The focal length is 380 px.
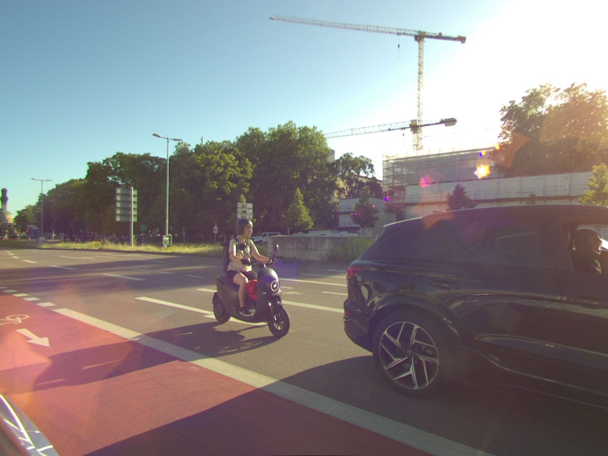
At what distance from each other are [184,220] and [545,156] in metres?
56.6

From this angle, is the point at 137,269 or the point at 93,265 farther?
the point at 93,265

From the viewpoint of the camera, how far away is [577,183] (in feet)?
134

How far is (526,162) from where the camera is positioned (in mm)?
51349

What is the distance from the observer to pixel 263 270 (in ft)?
18.0

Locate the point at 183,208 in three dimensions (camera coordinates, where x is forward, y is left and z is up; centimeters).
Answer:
(6041, 1897, 301)

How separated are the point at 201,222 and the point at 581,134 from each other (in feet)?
205

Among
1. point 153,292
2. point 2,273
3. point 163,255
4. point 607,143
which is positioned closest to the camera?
point 153,292

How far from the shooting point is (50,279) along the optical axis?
510 inches

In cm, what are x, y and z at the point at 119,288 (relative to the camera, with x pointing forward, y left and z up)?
(1030, 494, -159)

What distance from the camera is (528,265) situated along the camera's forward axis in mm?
2843

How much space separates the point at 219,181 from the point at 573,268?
66.5m

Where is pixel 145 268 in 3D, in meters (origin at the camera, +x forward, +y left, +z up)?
(16.36, 6.74, -1.69)

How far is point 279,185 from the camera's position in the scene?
242 ft

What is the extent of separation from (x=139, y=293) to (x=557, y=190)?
4632cm

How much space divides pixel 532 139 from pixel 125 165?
70.2m

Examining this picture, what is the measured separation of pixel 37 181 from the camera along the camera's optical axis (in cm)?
4927

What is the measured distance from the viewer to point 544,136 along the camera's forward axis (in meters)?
49.5

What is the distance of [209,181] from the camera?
6308 centimetres

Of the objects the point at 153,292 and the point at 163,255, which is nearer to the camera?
the point at 153,292

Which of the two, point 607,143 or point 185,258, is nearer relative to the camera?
point 185,258

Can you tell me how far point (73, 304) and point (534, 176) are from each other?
48.0 meters

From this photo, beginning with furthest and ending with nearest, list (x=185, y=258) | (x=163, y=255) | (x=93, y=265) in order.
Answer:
(x=163, y=255), (x=185, y=258), (x=93, y=265)
